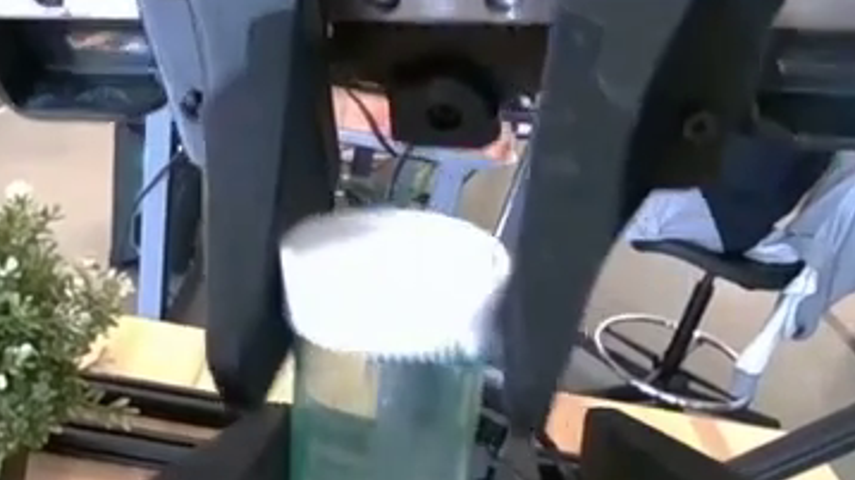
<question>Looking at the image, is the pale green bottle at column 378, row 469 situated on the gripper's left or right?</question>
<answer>My answer: left.</answer>
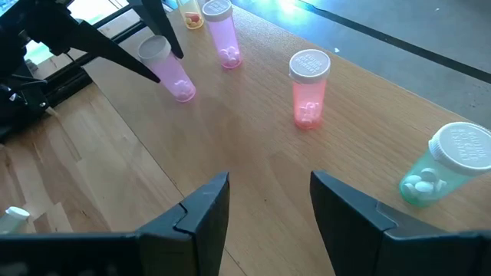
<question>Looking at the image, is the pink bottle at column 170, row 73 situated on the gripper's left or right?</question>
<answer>My answer: left.</answer>
